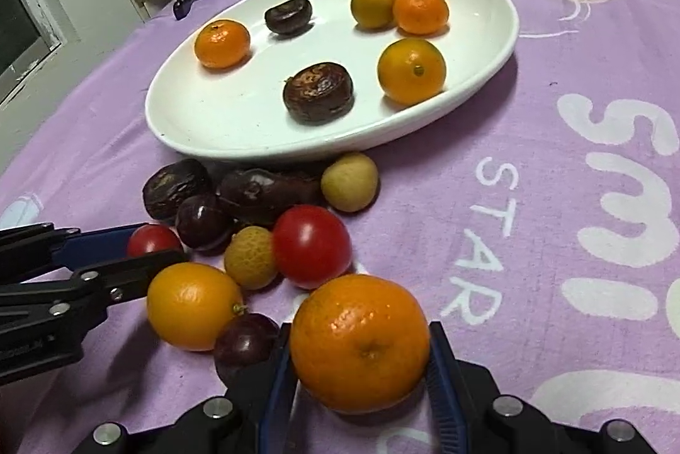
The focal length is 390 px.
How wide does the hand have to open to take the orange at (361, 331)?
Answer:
3.8 cm
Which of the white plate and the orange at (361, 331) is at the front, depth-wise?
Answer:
The orange
